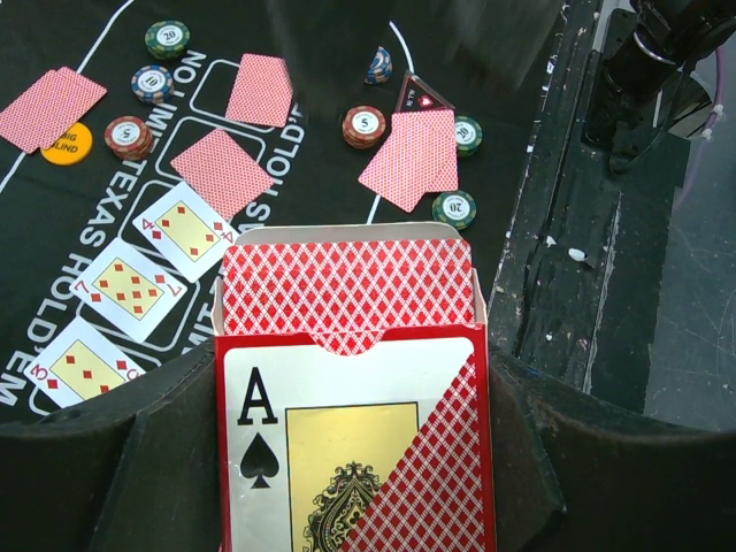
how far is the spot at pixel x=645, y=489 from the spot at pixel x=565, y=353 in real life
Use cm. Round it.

41 cm.

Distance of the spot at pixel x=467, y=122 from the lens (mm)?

461 mm.

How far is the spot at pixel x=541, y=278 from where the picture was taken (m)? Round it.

0.44 m.

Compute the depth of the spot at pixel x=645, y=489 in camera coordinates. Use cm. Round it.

4 cm.

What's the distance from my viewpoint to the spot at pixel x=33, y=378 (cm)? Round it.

38 cm.

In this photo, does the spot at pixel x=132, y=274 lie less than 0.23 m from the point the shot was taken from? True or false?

False.

